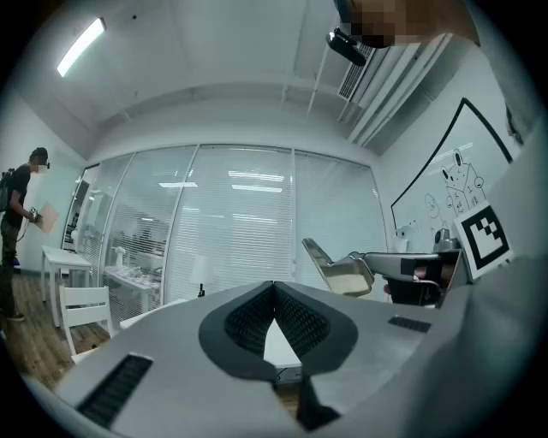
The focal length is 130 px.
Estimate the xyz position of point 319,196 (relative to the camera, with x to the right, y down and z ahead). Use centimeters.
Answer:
(43.5, -21.4, 119.1)

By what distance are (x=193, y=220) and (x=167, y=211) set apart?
0.307 m

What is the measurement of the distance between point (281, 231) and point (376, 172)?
147.6cm

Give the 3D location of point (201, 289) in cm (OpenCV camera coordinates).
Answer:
(-48.1, 47.2, 72.9)

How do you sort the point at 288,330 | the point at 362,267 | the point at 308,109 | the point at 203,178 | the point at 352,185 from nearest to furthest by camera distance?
the point at 288,330 → the point at 362,267 → the point at 203,178 → the point at 352,185 → the point at 308,109

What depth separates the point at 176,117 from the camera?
4.407 ft

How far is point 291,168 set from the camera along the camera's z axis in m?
1.258

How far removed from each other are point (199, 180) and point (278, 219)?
0.850 m

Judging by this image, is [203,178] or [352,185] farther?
[352,185]

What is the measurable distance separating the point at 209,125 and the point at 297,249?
5.821 feet

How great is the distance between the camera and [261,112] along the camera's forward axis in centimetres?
146.3

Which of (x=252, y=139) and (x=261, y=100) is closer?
(x=252, y=139)

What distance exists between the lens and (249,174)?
3.932 feet

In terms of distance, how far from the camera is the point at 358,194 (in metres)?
1.247

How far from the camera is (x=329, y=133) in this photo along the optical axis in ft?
4.841

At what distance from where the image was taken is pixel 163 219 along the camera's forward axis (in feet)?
3.254

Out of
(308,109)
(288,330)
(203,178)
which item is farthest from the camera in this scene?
(308,109)

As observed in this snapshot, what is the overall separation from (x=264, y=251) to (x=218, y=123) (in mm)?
1620

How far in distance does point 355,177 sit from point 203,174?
165.6cm

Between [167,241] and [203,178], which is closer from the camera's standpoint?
[167,241]

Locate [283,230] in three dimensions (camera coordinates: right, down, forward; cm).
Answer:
(7.9, 10.0, 106.9)

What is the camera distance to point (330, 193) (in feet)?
3.972

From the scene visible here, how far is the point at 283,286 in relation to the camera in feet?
0.324
